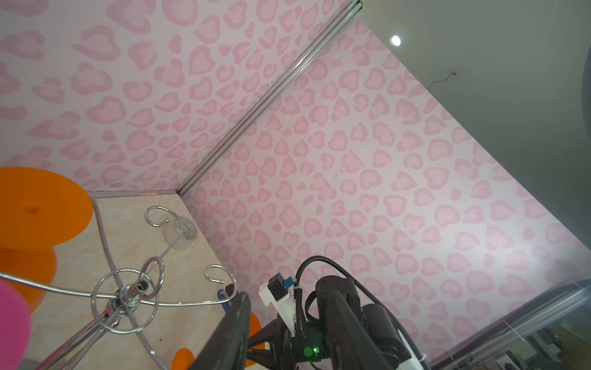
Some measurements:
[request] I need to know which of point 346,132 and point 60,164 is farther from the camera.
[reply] Point 346,132
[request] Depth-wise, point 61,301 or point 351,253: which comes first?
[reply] Point 61,301
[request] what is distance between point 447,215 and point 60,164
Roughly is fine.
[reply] ~107 cm
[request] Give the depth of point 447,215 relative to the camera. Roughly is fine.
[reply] ~67 cm
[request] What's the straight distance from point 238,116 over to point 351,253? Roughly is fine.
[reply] ~63 cm
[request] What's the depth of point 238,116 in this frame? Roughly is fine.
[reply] ~79 cm
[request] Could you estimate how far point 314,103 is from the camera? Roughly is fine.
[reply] ~77 cm
